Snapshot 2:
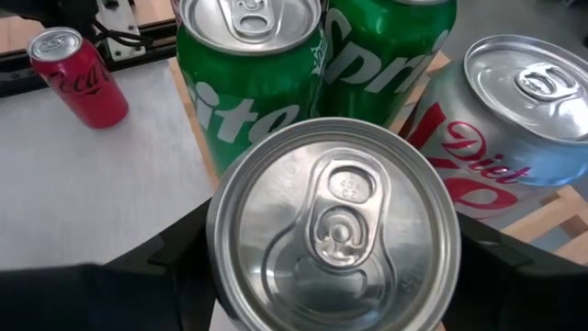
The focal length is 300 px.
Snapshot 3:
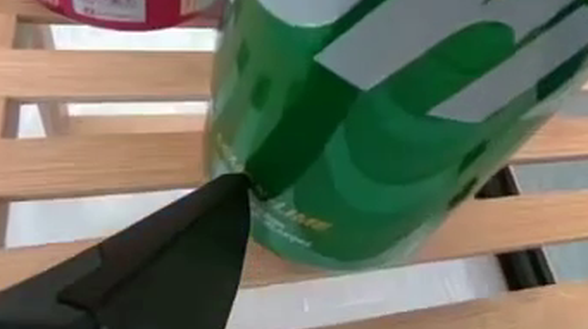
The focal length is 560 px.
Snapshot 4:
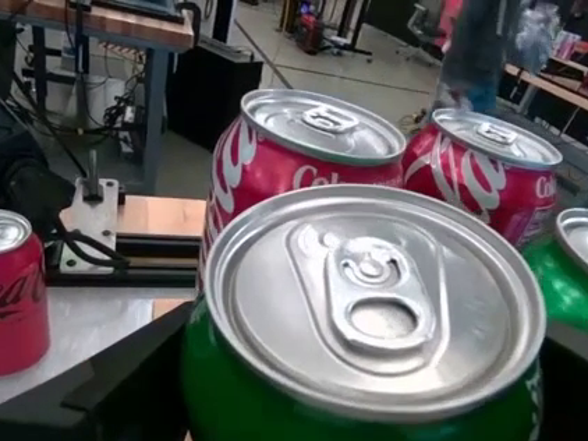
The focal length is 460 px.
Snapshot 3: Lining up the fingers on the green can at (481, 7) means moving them 0.2cm right and 4.4cm up.
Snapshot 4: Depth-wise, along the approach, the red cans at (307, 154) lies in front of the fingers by 3.1cm.
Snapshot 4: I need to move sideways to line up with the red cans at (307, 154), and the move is 1.0cm left.
